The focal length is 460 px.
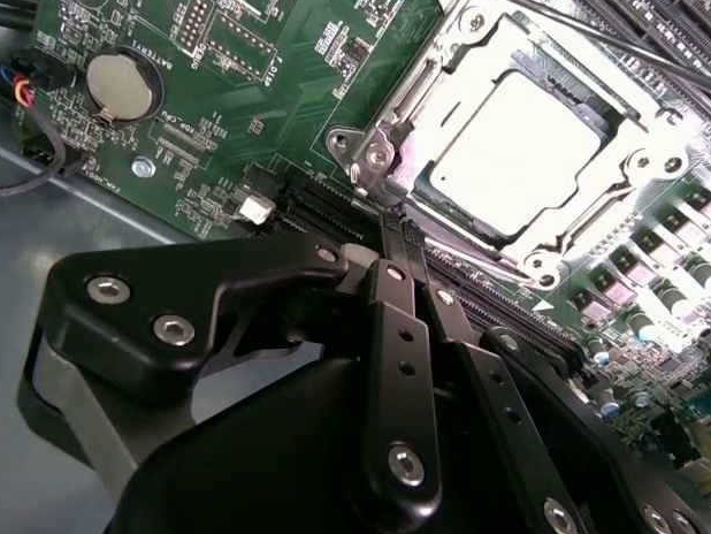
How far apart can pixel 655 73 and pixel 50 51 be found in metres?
0.184

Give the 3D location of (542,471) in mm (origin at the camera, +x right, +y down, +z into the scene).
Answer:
(30, 33, 73)

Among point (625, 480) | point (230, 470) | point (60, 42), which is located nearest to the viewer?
point (230, 470)

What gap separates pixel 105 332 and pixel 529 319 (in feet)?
0.521

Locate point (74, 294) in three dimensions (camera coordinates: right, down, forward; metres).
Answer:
(-0.042, 0.004, 0.068)

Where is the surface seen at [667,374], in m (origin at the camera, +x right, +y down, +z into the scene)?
(0.137, 0.047, 0.196)

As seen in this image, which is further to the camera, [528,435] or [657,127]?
[657,127]

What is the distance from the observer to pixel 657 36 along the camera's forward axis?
0.415ft

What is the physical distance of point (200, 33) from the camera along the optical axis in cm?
13.6

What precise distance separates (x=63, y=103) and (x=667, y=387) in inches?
10.42

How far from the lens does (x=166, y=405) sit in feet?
0.232

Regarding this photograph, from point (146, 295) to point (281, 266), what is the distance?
31 millimetres

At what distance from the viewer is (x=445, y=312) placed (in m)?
0.118

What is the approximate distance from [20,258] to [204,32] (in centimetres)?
11.0

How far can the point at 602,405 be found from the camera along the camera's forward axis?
19.8 centimetres

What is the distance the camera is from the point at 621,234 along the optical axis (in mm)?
162

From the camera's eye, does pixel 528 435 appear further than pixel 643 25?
No

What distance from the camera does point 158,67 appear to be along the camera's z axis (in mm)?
141

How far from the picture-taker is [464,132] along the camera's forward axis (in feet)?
0.456

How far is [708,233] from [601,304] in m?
0.043

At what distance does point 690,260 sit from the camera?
16.6cm

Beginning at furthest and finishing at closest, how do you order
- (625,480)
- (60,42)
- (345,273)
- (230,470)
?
(60,42)
(345,273)
(625,480)
(230,470)
